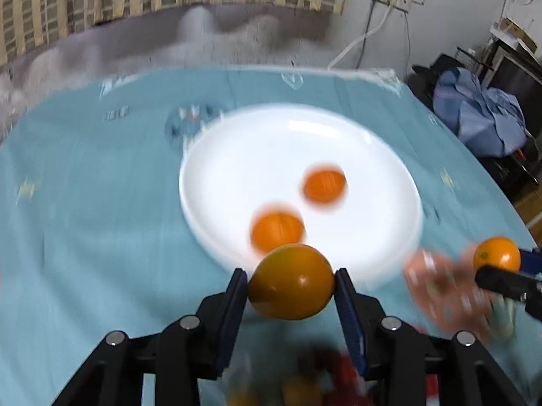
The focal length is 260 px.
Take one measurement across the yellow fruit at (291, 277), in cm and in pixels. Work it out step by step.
Physical size ≈ 3.5 cm
Endpoints: (291, 244), (291, 319)
Size in the image = 319 − 244 = 75 px
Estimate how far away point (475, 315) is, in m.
0.209
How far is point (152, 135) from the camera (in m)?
0.292
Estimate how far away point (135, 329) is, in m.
0.161
